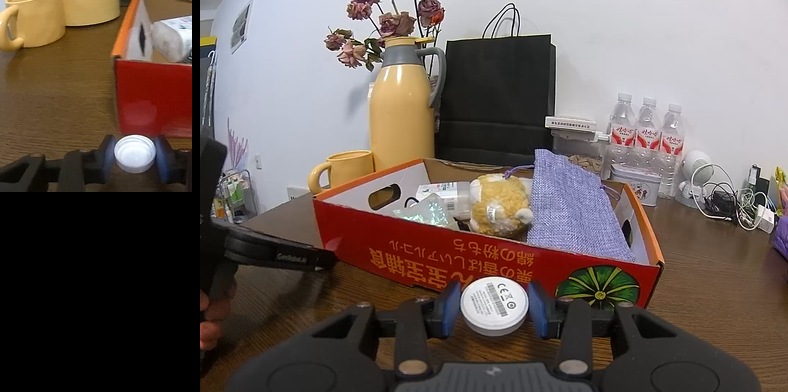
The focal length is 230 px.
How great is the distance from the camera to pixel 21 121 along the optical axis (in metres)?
0.213

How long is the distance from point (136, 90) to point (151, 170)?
2.31 inches

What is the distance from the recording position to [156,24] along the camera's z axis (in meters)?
0.281

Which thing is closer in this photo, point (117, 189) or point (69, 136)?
point (117, 189)

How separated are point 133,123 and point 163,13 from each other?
226 millimetres

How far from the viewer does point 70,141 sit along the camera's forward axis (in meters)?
0.186

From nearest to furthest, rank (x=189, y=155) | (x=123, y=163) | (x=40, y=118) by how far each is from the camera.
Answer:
(x=189, y=155), (x=123, y=163), (x=40, y=118)

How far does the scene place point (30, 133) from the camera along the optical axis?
0.649 feet

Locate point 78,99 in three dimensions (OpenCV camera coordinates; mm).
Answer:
(-18, 4, 230)

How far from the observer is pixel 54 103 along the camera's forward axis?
229 millimetres

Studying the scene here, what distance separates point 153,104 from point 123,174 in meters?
0.054

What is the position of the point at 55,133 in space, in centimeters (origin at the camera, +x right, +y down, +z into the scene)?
(-3.6, 3.3, 19.5)

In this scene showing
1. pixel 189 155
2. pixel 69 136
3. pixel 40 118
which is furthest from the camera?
pixel 40 118

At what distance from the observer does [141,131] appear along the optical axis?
174 millimetres

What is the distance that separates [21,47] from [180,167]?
12.64 inches

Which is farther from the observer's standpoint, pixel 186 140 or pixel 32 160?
pixel 186 140

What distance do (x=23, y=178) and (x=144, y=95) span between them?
97mm

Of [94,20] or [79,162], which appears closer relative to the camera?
[79,162]

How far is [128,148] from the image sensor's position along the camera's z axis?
0.439 ft

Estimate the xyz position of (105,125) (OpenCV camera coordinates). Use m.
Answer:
(0.008, 0.025, 0.197)

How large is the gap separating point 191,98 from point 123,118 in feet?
0.173

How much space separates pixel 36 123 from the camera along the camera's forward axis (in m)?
0.208

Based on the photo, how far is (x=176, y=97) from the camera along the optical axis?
0.474 feet
